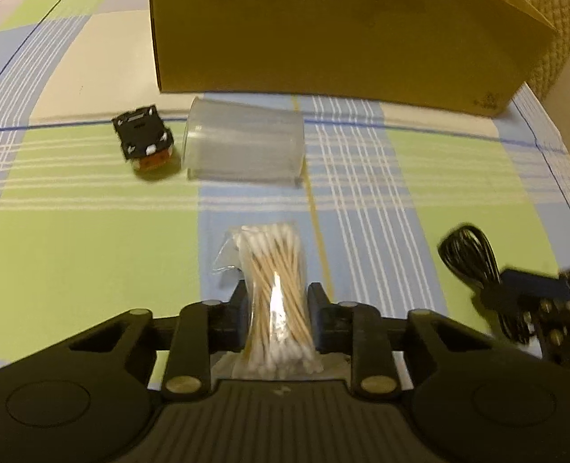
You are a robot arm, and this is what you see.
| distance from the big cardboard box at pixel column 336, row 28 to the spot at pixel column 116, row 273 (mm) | 204 |
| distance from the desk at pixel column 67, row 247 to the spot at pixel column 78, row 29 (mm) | 249 |
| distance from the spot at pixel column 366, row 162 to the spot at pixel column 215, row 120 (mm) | 111 |
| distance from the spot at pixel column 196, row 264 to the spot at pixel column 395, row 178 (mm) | 150 |
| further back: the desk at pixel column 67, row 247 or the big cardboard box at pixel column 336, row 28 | big cardboard box |
